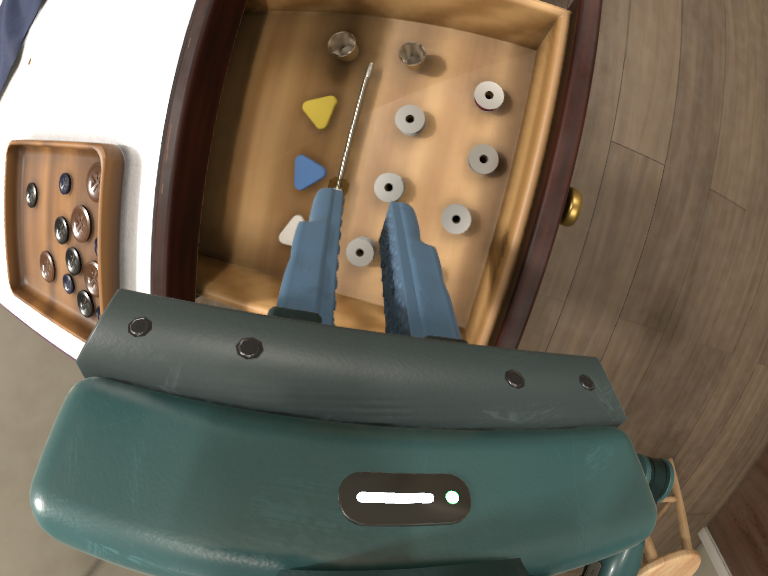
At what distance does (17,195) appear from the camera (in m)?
0.18

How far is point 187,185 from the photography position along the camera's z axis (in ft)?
0.58

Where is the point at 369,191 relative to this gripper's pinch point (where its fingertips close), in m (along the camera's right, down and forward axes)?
(-0.001, -0.040, 0.110)

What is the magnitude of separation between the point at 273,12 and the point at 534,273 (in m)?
0.28

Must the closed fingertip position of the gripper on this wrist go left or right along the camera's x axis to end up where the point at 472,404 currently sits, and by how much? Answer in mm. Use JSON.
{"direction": "right", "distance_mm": 25}

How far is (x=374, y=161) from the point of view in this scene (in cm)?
25.3

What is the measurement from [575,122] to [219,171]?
0.864ft

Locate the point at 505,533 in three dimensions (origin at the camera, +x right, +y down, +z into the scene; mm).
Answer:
(18, 36, 43)

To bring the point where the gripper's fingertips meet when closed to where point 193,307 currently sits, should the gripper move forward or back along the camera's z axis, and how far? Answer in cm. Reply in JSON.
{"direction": "back", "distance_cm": 8.8}

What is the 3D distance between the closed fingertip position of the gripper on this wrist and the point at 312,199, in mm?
132

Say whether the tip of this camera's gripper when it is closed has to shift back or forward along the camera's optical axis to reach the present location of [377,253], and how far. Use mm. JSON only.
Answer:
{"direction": "forward", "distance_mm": 122}

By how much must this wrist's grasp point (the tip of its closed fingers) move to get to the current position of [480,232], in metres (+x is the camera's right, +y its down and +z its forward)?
(0.078, -0.010, 0.105)

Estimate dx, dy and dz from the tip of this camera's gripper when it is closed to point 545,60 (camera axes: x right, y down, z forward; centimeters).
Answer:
(10.8, -10.9, 2.9)

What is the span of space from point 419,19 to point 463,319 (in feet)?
0.75

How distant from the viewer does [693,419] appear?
0.91 metres

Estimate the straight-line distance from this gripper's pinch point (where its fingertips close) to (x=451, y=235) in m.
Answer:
0.12

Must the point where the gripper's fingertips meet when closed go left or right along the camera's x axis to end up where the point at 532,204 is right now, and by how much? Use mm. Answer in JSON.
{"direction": "right", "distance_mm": 91}

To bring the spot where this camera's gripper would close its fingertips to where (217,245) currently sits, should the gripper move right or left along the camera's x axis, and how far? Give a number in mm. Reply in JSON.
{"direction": "left", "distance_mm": 134}

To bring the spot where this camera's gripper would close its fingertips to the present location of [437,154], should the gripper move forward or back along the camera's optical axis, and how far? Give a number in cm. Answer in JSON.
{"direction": "forward", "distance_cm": 9.5}

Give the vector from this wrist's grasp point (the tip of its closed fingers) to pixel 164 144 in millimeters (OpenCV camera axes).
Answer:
(-108, -47, 11)
